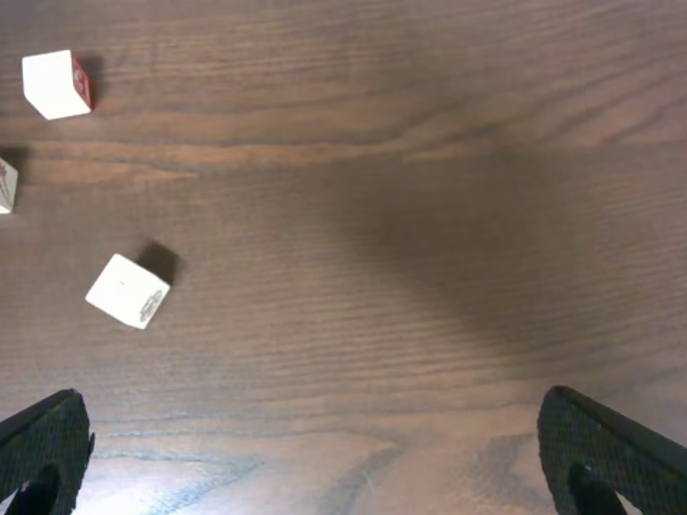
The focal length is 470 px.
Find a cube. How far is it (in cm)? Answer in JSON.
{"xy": [57, 86], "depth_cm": 29.0}
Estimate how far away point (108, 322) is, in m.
0.283
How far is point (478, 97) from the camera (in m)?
0.328
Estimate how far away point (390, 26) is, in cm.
34.1
